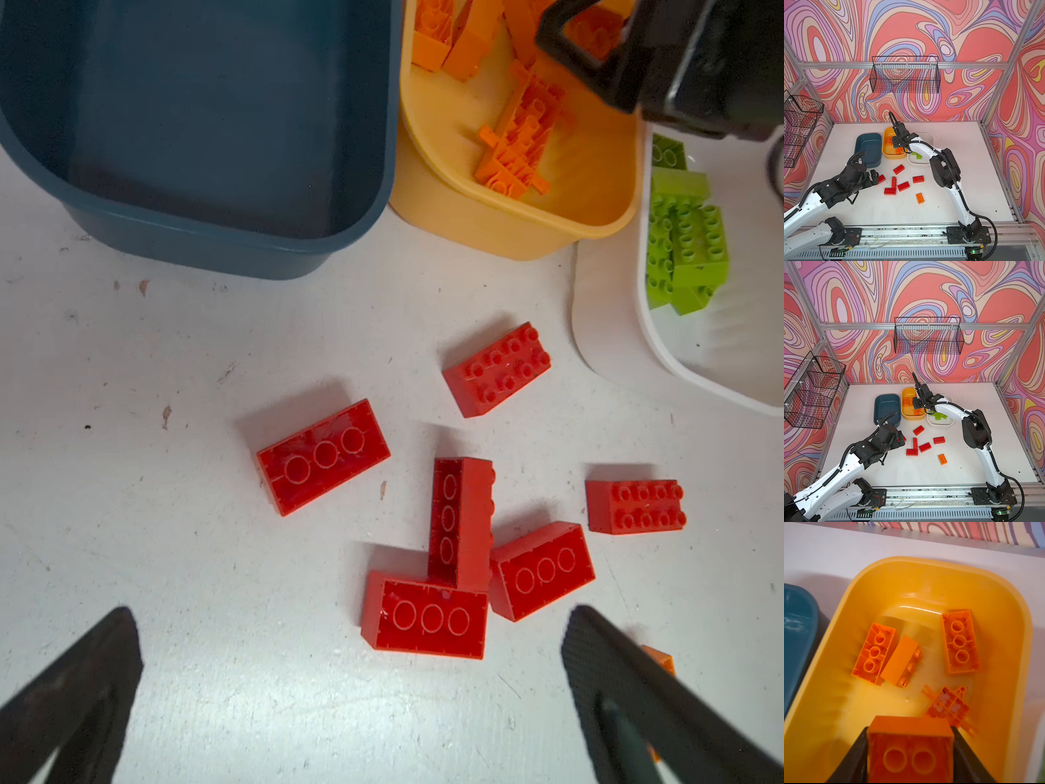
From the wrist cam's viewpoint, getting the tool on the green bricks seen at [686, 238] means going up.
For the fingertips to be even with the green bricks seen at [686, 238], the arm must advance 28 centimetres.
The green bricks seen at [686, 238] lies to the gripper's right.
